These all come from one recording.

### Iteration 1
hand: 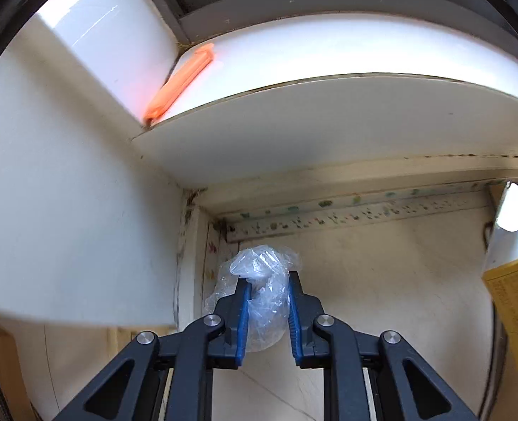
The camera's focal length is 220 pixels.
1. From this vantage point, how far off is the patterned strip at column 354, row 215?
Maybe 16.3 cm.
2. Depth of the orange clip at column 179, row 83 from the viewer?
Depth: 10.5 cm.
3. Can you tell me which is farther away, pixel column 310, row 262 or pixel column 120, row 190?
Pixel column 310, row 262, by depth.

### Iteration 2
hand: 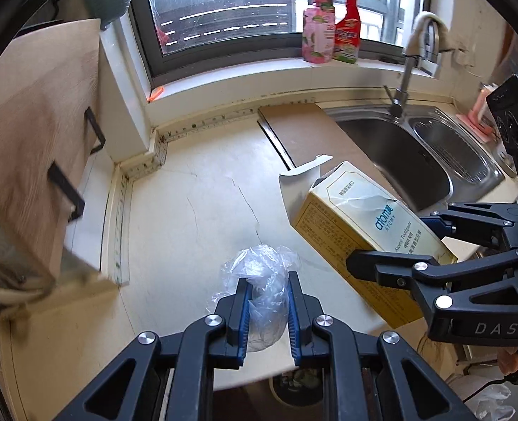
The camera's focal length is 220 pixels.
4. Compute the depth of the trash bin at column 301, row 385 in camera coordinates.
Roughly 67.6 cm from the viewpoint.
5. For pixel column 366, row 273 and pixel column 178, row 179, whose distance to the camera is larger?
The farther one is pixel column 178, row 179.
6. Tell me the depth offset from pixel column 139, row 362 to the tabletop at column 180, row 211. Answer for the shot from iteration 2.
The tabletop at column 180, row 211 sits 32.4 cm further back.
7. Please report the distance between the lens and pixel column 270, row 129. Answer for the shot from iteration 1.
11.2 cm, roughly.
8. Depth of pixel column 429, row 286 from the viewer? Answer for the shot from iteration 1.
12.3 cm.
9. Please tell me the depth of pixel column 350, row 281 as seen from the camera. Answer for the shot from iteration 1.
Roughly 14.6 cm.
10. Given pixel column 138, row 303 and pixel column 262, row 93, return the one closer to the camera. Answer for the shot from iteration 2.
The nearer one is pixel column 138, row 303.
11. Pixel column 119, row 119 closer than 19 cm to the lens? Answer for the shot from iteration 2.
no
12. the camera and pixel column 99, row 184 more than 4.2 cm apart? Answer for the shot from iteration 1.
yes
